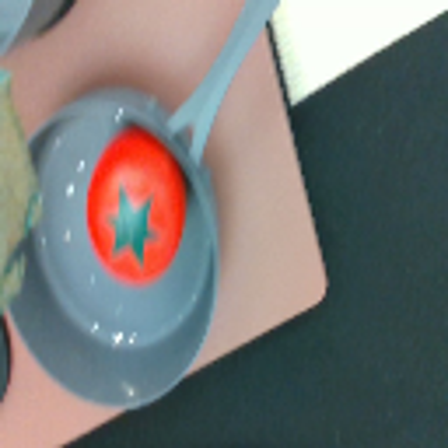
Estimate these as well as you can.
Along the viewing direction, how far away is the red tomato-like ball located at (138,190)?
24.7 centimetres
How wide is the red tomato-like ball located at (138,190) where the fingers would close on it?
5.7 centimetres
